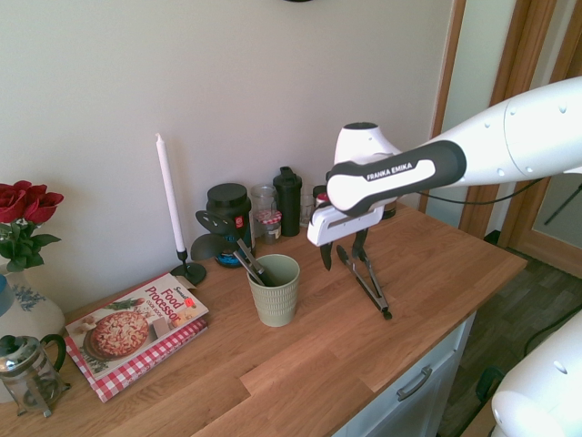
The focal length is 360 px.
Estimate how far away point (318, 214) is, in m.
0.760
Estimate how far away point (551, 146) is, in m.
0.407
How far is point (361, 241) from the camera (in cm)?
87.8
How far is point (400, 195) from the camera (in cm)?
54.5
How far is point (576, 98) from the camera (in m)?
0.384
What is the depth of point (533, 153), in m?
0.424
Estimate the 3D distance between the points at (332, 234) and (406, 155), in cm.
31.0
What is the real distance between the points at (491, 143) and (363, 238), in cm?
45.2
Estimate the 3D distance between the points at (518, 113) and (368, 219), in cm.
43.7
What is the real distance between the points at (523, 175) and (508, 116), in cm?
7.8
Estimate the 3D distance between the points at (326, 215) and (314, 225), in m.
0.035
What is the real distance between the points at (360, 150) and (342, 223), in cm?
17.7
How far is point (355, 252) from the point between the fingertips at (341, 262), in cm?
4.4
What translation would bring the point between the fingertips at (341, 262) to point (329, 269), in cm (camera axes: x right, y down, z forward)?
-3.3, 1.1, -3.2
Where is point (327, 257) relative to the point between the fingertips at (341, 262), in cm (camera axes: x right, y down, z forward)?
-4.0, -2.0, -5.8
